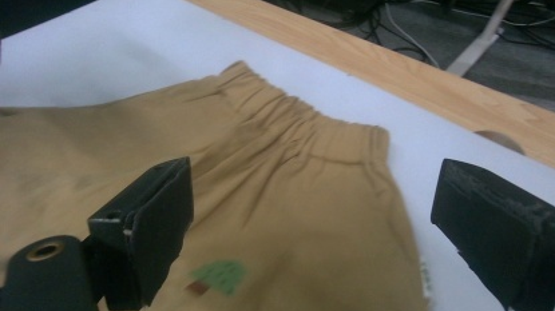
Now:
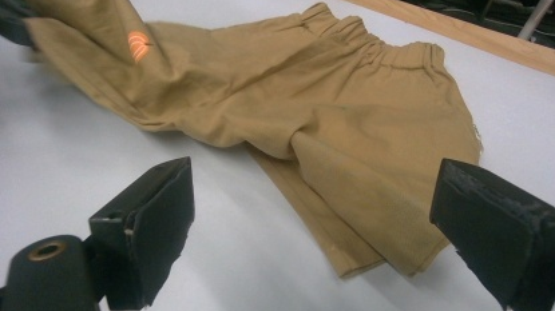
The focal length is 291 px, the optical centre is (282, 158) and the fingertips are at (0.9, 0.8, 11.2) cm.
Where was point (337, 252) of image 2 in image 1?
out of view
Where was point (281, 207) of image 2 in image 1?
out of view
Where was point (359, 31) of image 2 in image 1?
[282, 109]
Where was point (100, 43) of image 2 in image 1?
out of view
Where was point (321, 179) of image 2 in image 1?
out of view
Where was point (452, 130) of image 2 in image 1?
[396, 273]
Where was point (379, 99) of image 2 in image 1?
[305, 214]
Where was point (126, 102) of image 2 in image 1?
out of view
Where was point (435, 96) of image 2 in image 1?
[375, 212]
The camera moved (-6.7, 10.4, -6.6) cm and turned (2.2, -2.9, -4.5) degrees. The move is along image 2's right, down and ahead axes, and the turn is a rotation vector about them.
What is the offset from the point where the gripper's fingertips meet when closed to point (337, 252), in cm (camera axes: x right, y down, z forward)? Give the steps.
In image 1: out of view, so can't triangulate
Depth by eye ≈ 18.2 cm
Right of the camera = (x - centre x) × depth / focal length = (337 - 282) × 18.2 / 291 = 3.4 cm
Down from the camera = (y - centre y) × depth / focal length = (252 - 158) × 18.2 / 291 = 5.9 cm
From the fingertips = (right, down, depth) - fingertips = (3.4, 5.9, 18.2) - (0.9, 0.8, 11.2) = (2.5, 5.1, 7.0) cm
Would the fingertips close on that exact spot? no
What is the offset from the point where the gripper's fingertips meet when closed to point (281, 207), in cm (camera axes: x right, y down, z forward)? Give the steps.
In image 1: out of view, so can't triangulate
Depth by eye ≈ 20.6 cm
Right of the camera = (x - centre x) × depth / focal length = (281 - 282) × 20.6 / 291 = -0.1 cm
Down from the camera = (y - centre y) × depth / focal length = (207 - 158) × 20.6 / 291 = 3.5 cm
From the fingertips = (right, down, depth) - fingertips = (-0.1, 3.5, 20.6) - (0.9, 0.8, 11.2) = (-1.0, 2.7, 9.4) cm
Would the fingertips close on that exact spot? no
